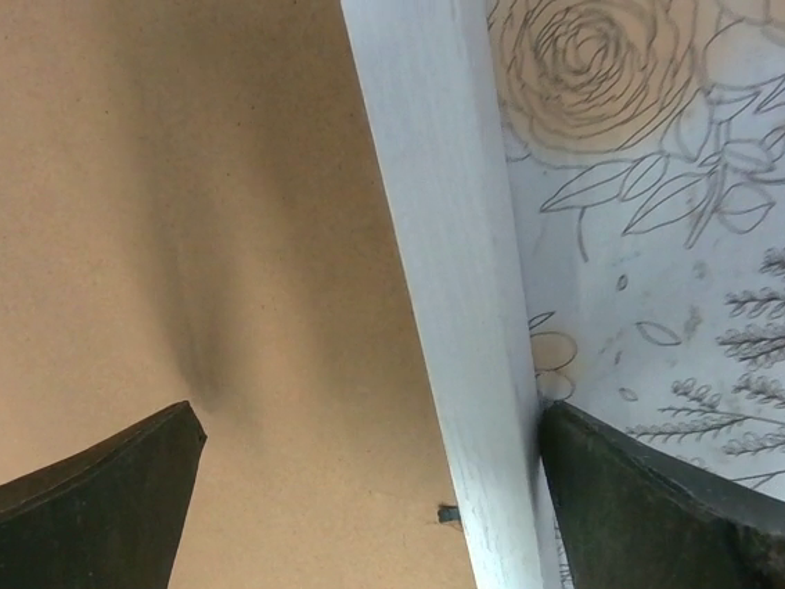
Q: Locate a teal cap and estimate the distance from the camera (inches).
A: not in this picture
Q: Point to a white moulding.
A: <442, 262>
